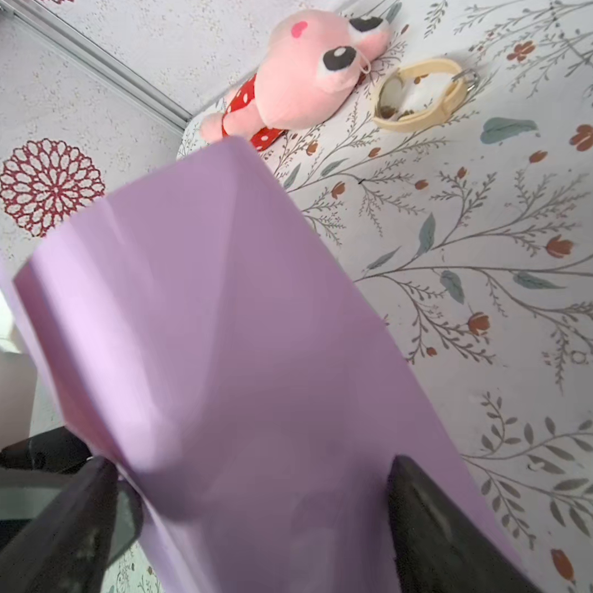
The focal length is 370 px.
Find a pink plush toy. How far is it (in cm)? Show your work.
Position in the image: (323, 47)
Edges: (266, 57), (334, 112)
Apparent size = √((334 - 266)² + (112 - 57)²) = 87 px
Actual size ≈ 7.8 cm
Distance from the camera = focal length × actual size / apparent size = 370 × 7.8 / 87 = 33.2 cm
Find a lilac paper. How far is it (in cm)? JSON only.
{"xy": [223, 366], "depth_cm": 8.0}
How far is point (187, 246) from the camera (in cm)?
8.5
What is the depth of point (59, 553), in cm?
6.8
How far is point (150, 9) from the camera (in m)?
0.572
